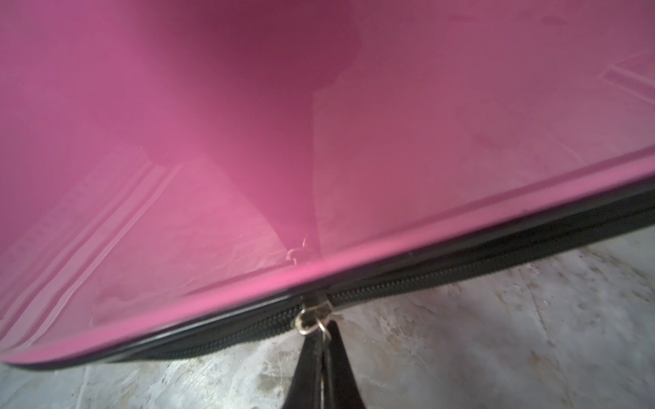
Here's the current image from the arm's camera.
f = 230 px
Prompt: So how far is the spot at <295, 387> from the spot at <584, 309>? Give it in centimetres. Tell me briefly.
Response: Approximately 22.3 centimeters.

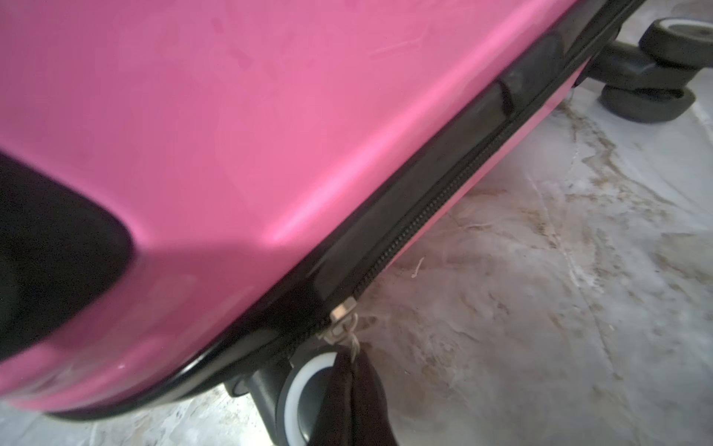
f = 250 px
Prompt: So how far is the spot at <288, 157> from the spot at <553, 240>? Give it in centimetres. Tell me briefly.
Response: Approximately 20.5 centimeters.

